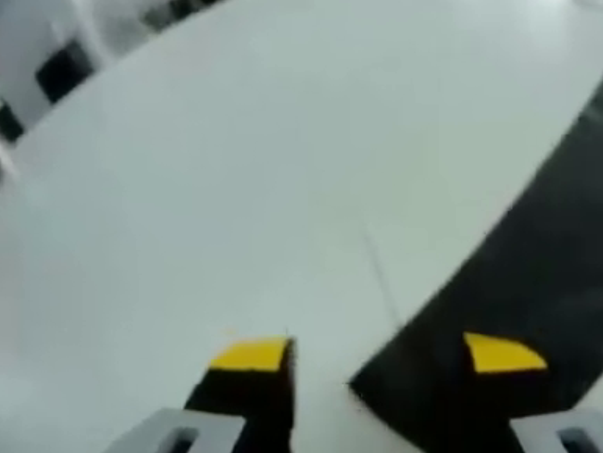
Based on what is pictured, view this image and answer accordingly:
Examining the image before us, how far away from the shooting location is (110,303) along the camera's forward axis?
0.228m

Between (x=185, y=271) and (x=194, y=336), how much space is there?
0.049 meters

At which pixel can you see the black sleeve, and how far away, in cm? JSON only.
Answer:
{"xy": [580, 242], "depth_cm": 13.2}

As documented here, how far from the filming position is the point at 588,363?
0.331 feet

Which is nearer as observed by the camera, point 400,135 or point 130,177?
point 400,135

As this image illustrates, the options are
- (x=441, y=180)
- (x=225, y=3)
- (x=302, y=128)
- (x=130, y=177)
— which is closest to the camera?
(x=441, y=180)

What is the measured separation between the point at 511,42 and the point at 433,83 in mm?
120

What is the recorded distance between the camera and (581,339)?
108 mm

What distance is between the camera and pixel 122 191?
0.308m

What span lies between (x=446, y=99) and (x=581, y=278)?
0.561ft

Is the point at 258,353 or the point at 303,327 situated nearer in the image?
the point at 258,353

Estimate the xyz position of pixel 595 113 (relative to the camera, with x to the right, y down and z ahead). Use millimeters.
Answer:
(221, -85, 169)

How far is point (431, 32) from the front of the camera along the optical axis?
30.1cm

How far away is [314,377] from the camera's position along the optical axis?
0.151 meters

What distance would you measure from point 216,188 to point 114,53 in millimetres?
2453

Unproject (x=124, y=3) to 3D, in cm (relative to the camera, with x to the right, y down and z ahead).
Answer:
(-130.7, -141.1, 164.4)

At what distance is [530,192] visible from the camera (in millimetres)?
160

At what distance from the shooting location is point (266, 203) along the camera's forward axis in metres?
0.227
